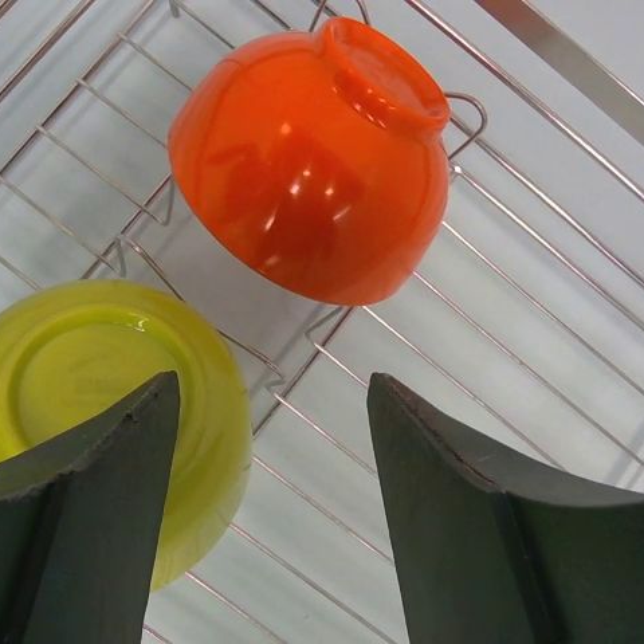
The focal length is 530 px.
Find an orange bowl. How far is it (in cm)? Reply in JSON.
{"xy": [306, 163], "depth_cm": 16.3}
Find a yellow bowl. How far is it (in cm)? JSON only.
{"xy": [71, 376], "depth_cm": 15.9}
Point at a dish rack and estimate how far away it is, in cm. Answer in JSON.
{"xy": [600, 79], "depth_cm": 18.5}
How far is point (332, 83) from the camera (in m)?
0.16
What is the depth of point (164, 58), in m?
0.28
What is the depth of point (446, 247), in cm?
29.0
